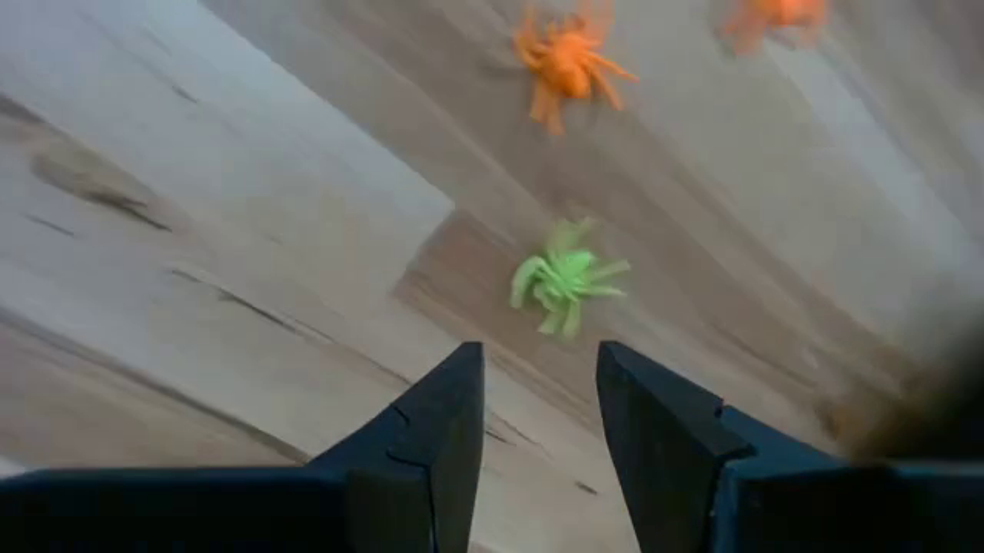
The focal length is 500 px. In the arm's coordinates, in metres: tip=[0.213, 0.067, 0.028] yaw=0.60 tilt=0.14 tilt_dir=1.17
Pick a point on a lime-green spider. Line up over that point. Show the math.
Lime-green spider: pixel (558, 275)
Going straight down, the gripper lands at: (518, 297)
Error right in the image ≈ 0.012 m
Error up in the image ≈ 0.007 m
Image right, in the arm's axes = (cos(yaw), sin(yaw)) = (cos(0.60), sin(0.60)) = (0.825, 0.565)
Image up, in the arm's axes = (-sin(yaw), cos(yaw)) = (-0.565, 0.825)
Move = error right * image right + error up * image up = 0.012 * (0.825, 0.565) + 0.007 * (-0.565, 0.825) = (0.006, 0.013) m
Target = tip + move = (0.213, 0.067) + (0.006, 0.013) = (0.219, 0.080) m
Distance to move = sqrt(0.006^2 + 0.013^2) = 0.014 m
Lined up already (within 0.02 m)? 0.014 < 0.02, so yes
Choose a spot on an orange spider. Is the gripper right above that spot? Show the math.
Orange spider: pixel (558, 59)
Going straight down, the gripper lands at: (518, 297)
Error right in the image ≈ 0.010 m
Error up in the image ≈ 0.067 m
Image right, in the arm's axes = (cos(yaw), sin(yaw)) = (cos(0.60), sin(0.60)) = (0.825, 0.565)
Image up, in the arm's axes = (-sin(yaw), cos(yaw)) = (-0.565, 0.825)
Move = error right * image right + error up * image up = 0.010 * (0.825, 0.565) + 0.067 * (-0.565, 0.825) = (-0.030, 0.061) m
Target = tip + move = (0.213, 0.067) + (-0.030, 0.061) = (0.183, 0.128) m
Distance to move = sqrt((-0.030)^2 + 0.061^2) = 0.068 m
Lined up (within 0.02 m)? 0.068 >= 0.02, so no
